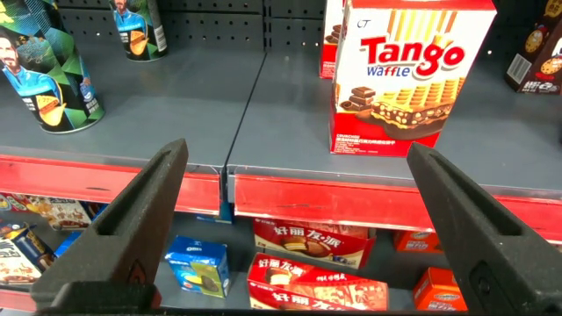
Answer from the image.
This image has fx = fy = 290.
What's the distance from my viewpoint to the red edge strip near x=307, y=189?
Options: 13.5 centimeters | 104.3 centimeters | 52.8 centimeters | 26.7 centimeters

26.7 centimeters

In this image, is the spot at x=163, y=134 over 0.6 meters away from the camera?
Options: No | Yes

No

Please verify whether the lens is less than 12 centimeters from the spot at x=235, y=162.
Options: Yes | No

No

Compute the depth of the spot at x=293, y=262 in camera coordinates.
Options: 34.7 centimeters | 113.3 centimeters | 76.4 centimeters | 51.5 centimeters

51.5 centimeters

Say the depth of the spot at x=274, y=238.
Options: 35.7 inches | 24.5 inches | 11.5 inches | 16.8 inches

24.5 inches

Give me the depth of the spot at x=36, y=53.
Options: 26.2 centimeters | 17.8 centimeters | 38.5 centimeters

26.2 centimeters

